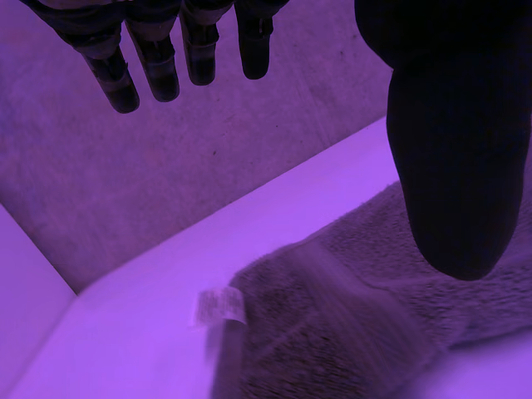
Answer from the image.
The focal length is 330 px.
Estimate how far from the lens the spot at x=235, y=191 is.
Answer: 64.0 centimetres
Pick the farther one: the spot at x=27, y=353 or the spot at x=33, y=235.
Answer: The spot at x=33, y=235
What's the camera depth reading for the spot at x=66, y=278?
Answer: 60.4 centimetres
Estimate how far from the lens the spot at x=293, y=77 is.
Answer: 61.8 centimetres
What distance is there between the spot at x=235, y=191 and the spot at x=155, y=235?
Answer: 17.6 centimetres
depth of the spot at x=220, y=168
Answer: 62.6 centimetres
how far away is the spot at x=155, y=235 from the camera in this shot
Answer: 62.6 centimetres
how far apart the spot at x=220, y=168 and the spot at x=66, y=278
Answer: 35.3 centimetres
